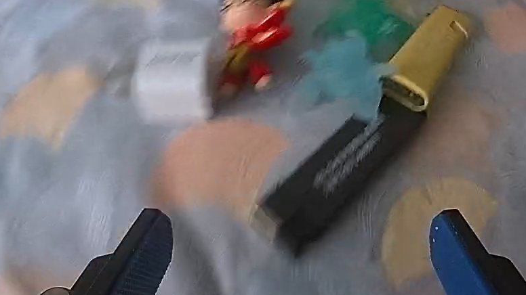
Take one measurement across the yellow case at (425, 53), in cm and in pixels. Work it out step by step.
Physical size ≈ 2.3 cm
Opposite edges: (406, 41), (450, 68)
Size in pixels = √((450 − 406)² + (68 − 41)²) = 52 px
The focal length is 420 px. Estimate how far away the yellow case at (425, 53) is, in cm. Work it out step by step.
Distance from the camera = focal length × physical size ÷ size in pixels = 420 × 2.3 ÷ 52 = 18.6 cm
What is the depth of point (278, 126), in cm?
17.3
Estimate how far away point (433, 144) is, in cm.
17.1
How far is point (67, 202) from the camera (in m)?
0.145
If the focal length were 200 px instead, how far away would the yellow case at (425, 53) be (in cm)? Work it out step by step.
Distance from the camera = focal length × physical size ÷ size in pixels = 200 × 2.3 ÷ 52 = 8.8 cm
